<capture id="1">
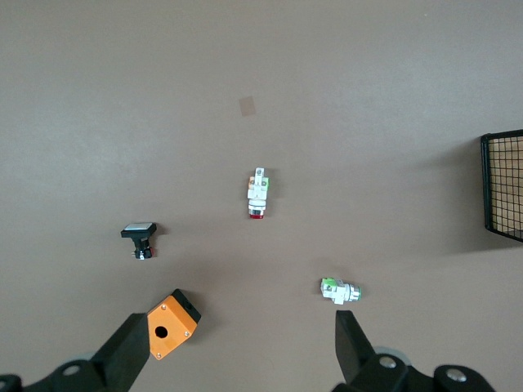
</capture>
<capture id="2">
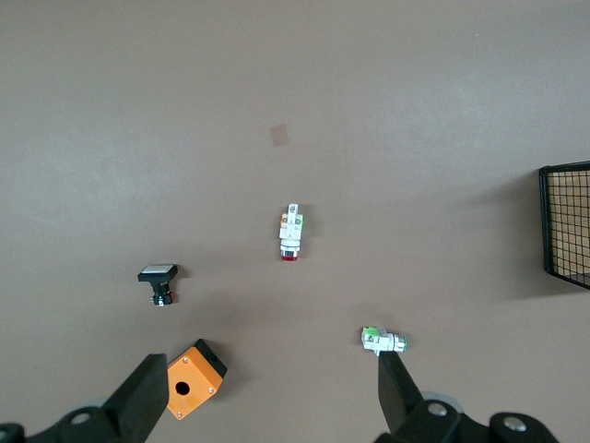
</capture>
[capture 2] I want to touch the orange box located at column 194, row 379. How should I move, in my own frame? 14.0 cm to the left, then 19.0 cm down, then 33.6 cm forward
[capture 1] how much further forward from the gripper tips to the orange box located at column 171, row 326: 33.5 cm
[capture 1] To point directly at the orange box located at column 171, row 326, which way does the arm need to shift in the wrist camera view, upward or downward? down
